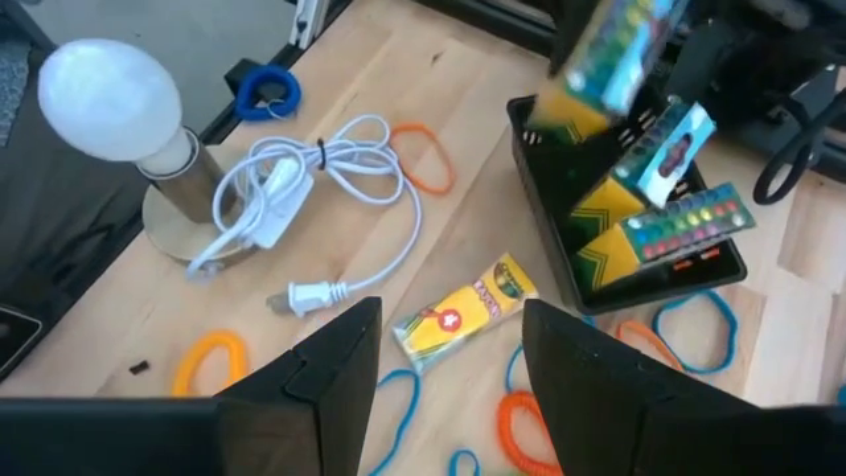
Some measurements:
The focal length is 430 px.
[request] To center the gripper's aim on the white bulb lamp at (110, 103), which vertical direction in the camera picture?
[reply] up
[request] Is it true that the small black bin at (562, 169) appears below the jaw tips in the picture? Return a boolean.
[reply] false
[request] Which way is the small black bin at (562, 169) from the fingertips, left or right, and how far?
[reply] 98 mm to the right
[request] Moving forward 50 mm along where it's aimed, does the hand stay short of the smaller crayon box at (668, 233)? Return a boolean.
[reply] true
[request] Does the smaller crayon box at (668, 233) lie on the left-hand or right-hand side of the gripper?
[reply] right
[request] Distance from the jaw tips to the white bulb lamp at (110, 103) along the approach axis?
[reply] 111 mm
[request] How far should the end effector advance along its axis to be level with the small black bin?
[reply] 230 mm
